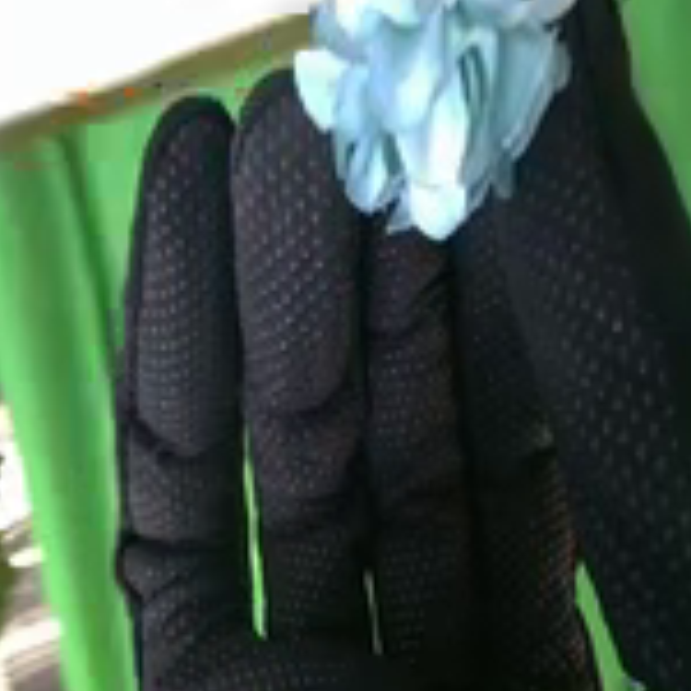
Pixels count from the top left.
Where along the depth axis is the spot at (80, 495), counting from the camera? No need to be exact.
~1.3 metres
The spot at (158, 85) vs the spot at (57, 163): is the first one farther from the camera? Answer yes or no.
No
Please identify which of the spot at (228, 6) and the spot at (112, 168) is nearest the camera.
The spot at (228, 6)
